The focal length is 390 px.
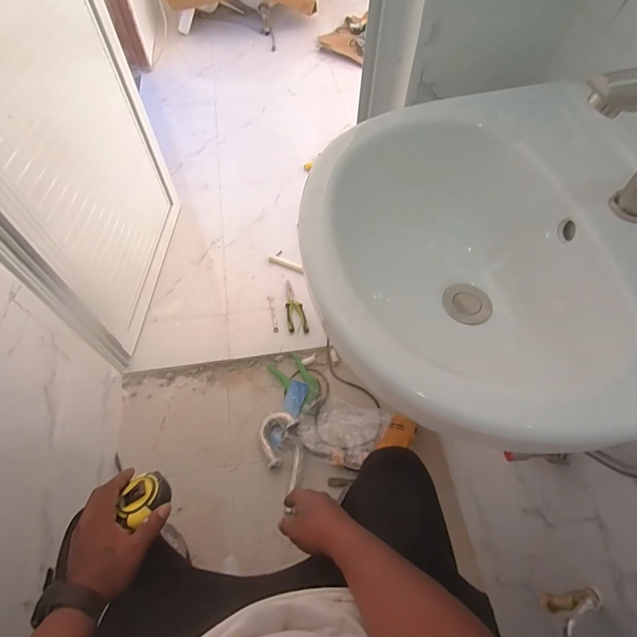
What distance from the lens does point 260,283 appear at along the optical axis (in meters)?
1.347

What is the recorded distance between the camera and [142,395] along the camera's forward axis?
116.5 centimetres

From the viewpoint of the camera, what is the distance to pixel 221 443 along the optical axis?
1.099 metres

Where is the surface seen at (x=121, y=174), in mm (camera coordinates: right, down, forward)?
(-568, -415, 1123)

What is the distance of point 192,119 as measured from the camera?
1947 millimetres

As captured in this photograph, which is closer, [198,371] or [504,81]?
[504,81]

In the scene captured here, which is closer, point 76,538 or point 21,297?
point 76,538

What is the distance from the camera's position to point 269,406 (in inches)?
44.81

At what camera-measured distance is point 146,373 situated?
118.2 centimetres

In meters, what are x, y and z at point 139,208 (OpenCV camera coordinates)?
(-0.567, -0.349, 1.235)

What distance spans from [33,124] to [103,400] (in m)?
0.666

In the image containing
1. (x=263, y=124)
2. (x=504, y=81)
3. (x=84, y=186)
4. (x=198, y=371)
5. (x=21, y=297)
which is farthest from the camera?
(x=263, y=124)

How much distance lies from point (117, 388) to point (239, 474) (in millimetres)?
434

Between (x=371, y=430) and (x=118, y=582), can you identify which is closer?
(x=118, y=582)

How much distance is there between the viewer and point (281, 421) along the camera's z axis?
3.577 feet

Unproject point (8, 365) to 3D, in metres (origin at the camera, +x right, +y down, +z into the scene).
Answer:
(-0.558, 0.085, 0.703)

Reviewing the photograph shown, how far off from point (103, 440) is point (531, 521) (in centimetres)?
101.1

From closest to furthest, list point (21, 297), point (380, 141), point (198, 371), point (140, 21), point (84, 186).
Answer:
1. point (380, 141)
2. point (21, 297)
3. point (84, 186)
4. point (198, 371)
5. point (140, 21)

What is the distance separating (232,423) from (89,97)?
921mm

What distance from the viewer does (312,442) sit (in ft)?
3.572

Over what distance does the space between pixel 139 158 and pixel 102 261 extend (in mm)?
394

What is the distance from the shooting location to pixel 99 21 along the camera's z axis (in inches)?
38.15

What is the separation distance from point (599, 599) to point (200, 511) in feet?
2.787
